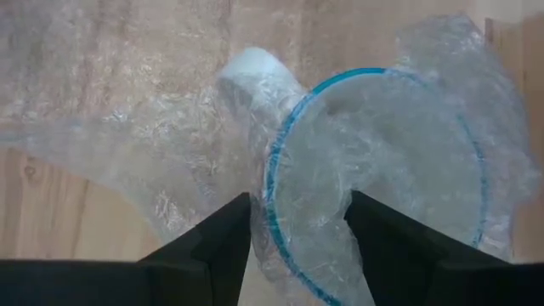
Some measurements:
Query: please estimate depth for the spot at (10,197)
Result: 16 cm.
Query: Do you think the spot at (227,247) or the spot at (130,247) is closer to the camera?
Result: The spot at (227,247).
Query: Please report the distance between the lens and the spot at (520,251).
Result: 25 cm.
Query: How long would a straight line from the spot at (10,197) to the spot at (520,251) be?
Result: 39 cm.
